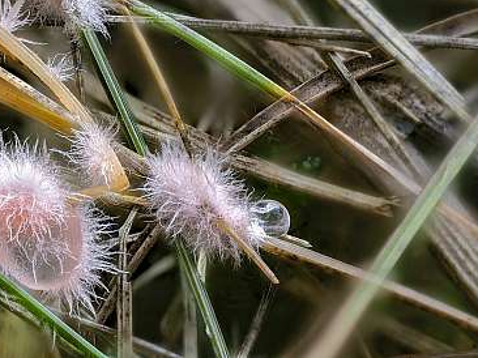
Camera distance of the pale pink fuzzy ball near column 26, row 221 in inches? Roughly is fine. Approximately 2 in
